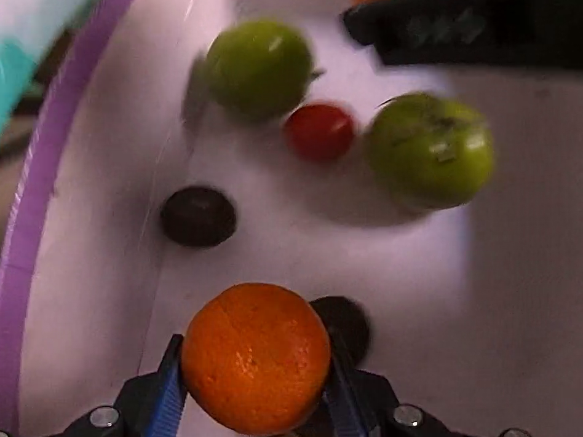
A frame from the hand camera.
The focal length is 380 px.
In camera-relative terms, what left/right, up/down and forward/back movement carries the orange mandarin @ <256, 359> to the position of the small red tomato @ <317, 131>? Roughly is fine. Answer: Right: 3 centimetres, up: 8 centimetres, forward: 8 centimetres
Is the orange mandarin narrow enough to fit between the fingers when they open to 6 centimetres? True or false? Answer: True
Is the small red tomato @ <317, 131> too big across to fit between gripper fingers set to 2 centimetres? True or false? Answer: True
